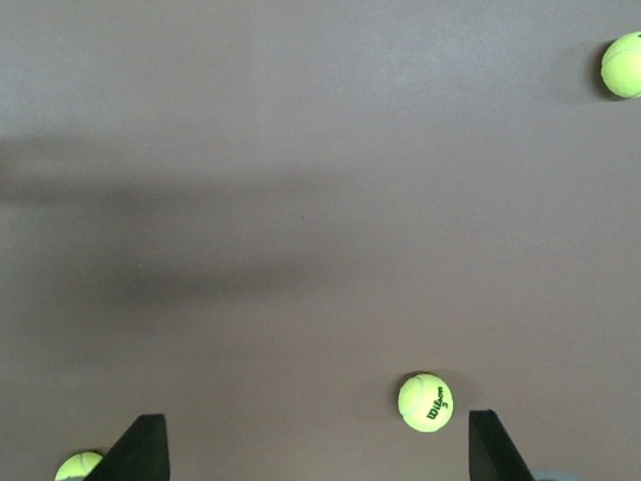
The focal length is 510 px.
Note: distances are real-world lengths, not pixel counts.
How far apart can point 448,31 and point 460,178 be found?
165mm

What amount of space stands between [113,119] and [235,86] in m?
0.149

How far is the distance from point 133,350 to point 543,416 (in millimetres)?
551

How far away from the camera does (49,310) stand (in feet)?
2.218

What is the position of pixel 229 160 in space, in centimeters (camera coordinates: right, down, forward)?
(-10.5, -9.3, 60.9)

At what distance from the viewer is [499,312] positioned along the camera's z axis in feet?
2.086

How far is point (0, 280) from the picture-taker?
2.195 ft

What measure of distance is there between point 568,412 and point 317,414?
33.7 centimetres

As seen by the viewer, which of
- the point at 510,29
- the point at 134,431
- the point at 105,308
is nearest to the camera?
the point at 134,431

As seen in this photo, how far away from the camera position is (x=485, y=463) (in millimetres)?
131

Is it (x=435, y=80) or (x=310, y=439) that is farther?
(x=310, y=439)

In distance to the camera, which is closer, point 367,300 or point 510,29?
point 510,29

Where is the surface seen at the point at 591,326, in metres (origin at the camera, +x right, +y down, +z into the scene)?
(0.346, 0.110, 0.633)

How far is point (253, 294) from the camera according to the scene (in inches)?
25.66

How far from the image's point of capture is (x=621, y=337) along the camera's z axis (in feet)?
2.080

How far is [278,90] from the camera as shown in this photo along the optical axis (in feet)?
1.915

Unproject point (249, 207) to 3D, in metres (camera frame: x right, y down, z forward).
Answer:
(-0.084, -0.040, 0.622)

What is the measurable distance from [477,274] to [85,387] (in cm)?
53.5

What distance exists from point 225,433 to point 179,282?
222 mm

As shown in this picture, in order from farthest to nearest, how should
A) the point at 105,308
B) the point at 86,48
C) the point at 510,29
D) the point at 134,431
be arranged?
the point at 105,308, the point at 86,48, the point at 510,29, the point at 134,431

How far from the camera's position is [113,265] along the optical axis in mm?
654

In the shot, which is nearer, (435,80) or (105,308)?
(435,80)

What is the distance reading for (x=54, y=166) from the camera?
2.051ft
